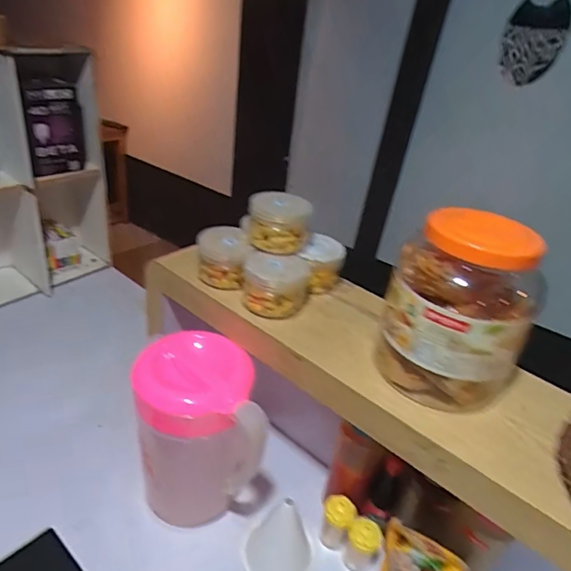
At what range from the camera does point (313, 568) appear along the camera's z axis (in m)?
0.65

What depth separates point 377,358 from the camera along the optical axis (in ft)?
1.89

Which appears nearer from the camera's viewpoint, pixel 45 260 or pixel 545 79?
pixel 45 260

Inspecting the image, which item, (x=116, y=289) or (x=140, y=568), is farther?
(x=116, y=289)

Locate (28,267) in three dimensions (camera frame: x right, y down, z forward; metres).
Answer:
(-0.601, -0.042, 1.095)

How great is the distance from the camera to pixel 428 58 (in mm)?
1807

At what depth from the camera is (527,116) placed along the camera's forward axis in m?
1.74

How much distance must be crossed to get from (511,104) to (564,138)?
0.806 ft

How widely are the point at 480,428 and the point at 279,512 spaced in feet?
1.11

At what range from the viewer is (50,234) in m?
1.13

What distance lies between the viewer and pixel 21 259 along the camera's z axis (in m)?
1.07

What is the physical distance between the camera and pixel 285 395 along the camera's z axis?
0.83m

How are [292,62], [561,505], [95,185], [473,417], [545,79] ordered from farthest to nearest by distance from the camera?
[292,62] → [545,79] → [95,185] → [473,417] → [561,505]

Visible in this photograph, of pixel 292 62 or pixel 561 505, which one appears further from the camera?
pixel 292 62

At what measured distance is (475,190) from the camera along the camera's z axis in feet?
6.15

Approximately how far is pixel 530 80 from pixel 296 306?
1607mm

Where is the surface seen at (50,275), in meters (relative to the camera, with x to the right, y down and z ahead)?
(-0.566, -0.024, 1.125)

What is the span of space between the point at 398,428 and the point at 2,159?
0.91 metres

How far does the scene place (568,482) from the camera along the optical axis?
0.46 m

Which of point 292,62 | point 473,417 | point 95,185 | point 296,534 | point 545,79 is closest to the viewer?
point 473,417

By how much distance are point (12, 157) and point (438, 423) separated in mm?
928

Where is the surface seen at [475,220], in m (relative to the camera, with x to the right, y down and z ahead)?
(0.203, -0.069, 0.501)

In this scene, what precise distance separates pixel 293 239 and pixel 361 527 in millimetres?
405
